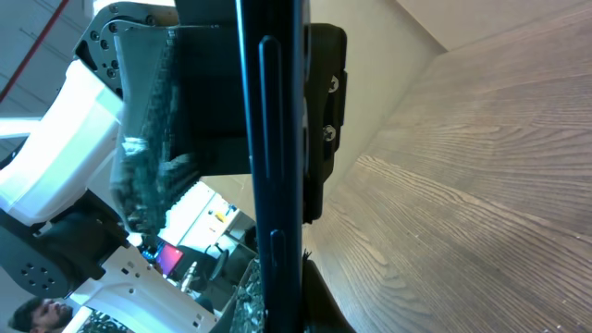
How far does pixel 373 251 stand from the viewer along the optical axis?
555 mm

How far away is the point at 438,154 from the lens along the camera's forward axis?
57.5cm

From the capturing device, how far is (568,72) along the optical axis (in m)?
0.42

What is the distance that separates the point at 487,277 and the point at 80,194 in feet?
1.46

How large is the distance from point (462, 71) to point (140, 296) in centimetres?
77.4

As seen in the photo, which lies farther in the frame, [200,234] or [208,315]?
[200,234]

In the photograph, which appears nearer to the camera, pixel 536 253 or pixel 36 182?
pixel 36 182

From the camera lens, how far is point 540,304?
276mm

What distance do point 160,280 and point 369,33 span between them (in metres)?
0.84

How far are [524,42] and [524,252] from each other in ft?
1.48

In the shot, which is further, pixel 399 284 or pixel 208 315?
pixel 399 284

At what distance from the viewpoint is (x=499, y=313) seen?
301 millimetres

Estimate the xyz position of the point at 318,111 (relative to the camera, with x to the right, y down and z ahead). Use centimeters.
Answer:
(1.2, -2.6, 14.4)

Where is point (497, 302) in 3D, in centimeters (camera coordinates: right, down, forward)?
(21.2, 14.4, 31.0)

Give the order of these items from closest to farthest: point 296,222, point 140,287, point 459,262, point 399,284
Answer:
1. point 296,222
2. point 140,287
3. point 459,262
4. point 399,284

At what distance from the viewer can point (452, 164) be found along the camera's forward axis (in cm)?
51.8

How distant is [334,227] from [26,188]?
2.045ft

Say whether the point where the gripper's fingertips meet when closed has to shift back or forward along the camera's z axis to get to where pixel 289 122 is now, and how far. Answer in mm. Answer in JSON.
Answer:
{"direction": "back", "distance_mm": 41}

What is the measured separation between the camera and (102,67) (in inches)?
8.20

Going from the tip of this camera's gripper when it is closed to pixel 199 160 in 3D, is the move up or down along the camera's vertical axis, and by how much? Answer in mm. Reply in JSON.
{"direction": "up", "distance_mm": 37}

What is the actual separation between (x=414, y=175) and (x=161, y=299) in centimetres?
48.8

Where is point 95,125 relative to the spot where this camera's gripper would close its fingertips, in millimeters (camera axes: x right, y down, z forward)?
(-159, -67, 144)

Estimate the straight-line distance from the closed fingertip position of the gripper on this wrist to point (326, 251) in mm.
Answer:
651

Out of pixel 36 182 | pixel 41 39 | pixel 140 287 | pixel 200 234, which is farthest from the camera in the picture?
pixel 200 234

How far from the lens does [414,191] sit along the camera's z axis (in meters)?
0.56

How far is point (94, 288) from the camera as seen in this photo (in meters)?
0.32

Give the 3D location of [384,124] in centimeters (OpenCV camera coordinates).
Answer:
(28.0, -12.6, 92.7)
